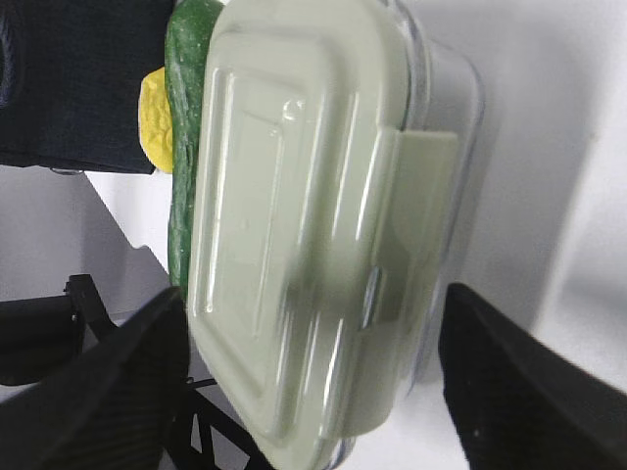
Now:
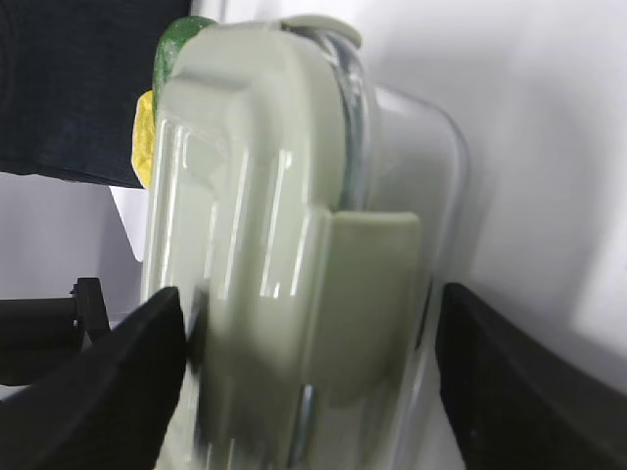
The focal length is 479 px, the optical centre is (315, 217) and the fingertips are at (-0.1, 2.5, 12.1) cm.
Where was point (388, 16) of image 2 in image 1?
out of view
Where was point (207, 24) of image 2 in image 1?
[212, 3]
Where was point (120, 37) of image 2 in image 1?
[114, 27]
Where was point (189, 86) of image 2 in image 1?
[242, 38]
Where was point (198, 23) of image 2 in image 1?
[203, 1]
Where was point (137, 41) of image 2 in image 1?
[129, 30]
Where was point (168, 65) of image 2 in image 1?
[180, 41]
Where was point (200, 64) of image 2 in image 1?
[256, 17]
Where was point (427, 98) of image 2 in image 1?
[450, 45]
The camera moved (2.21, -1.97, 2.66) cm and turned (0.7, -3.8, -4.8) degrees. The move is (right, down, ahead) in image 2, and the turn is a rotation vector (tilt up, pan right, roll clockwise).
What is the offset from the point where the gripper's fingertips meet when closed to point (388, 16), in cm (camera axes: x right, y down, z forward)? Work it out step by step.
In image 1: out of view, so can't triangulate
Depth by eye ≈ 14.7 cm
Right of the camera = (x − centre x) × depth / focal length = (388 − 315) × 14.7 / 479 = 2.2 cm
Down from the camera = (y − centre y) × depth / focal length = (16 − 217) × 14.7 / 479 = -6.2 cm
From the fingertips = (right, down, depth) − fingertips = (2.2, -6.2, 14.7) − (-0.1, 2.5, 12.1) = (2.3, -8.7, 2.6) cm
Between the fingers? no
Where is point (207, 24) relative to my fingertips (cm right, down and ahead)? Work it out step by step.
In image 1: (212, 3)
Lens distortion: small
Without the rotation = (212, 3) rotated by (-0.7, 3.8, 4.8) degrees = (263, 6)
Shift in x = 263 − 207 = 56 px
Pixels from centre = 263 − 315 = -52 px
Depth = (focal length × move right − pixels from centre × move ahead) / shift = (479 × 2.21 − (-52) × 2.66) / 56 = (1058.59 − (-138.32)) / 56 = 1196.91 / 56 = 21.4 cm
Right of the camera = (x − centre x) × depth / focal length = (207 − 315) × 21.4 / 479 = -4.8 cm
Down from the camera = (y − centre y) × depth / focal length = (24 − 217) × 21.4 / 479 = -8.6 cm
From the fingertips = (right, down, depth) − fingertips = (-4.8, -8.6, 21.4) − (-0.1, 2.5, 12.1) = (-4.7, -11.1, 9.3) cm
Between the fingers? no
